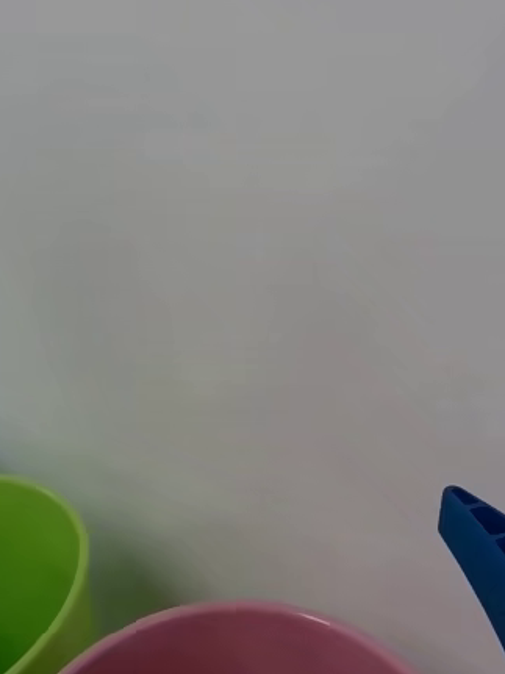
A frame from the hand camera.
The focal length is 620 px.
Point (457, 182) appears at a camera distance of 22.4 cm.
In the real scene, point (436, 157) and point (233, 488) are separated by 19.2 cm, point to point.
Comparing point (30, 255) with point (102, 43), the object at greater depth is point (30, 255).
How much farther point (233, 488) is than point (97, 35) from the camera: 5.7 cm.
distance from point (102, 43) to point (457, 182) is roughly 16.5 cm
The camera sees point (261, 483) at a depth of 31.4 cm.
